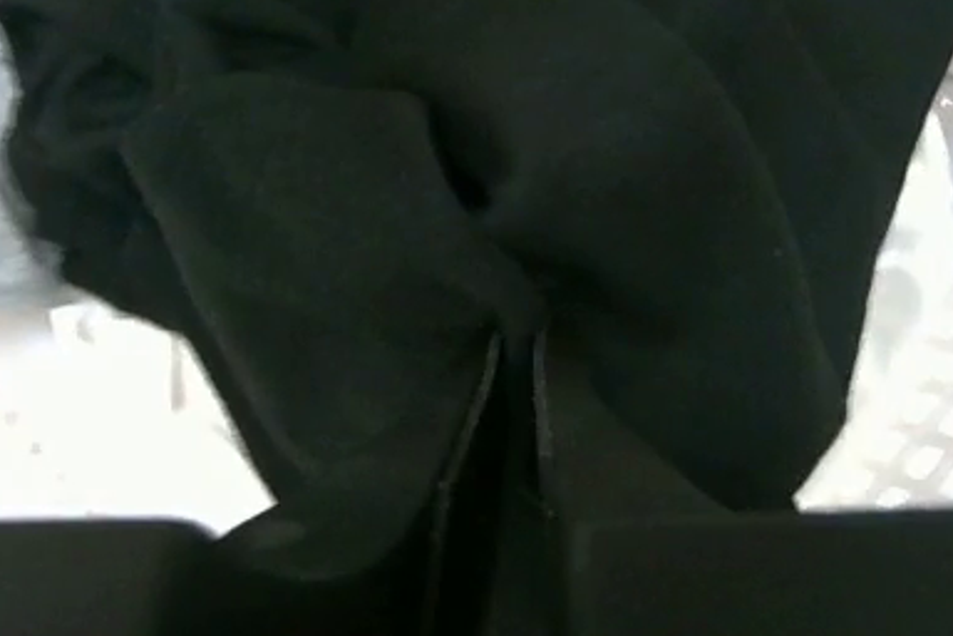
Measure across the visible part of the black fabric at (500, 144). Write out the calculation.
Real span: about 19.2 cm
Opposite edges: (36, 215), (939, 78)
Span in pixels = sqrt((939 - 36)^2 + (215 - 78)^2) = 913 px
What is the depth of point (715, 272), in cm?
14.3
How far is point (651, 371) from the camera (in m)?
0.141
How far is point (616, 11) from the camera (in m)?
0.148
